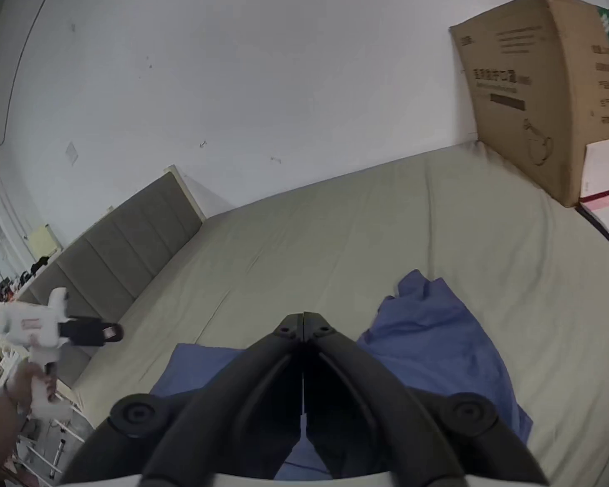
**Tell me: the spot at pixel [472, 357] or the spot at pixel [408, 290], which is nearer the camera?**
spot at pixel [472, 357]

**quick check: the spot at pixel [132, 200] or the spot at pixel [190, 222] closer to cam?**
spot at pixel [132, 200]

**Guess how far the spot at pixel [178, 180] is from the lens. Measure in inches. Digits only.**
46.4

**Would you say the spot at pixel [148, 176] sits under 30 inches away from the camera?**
no

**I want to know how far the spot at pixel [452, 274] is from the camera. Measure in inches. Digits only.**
15.4

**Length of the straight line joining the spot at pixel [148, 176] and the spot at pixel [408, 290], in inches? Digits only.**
60.7

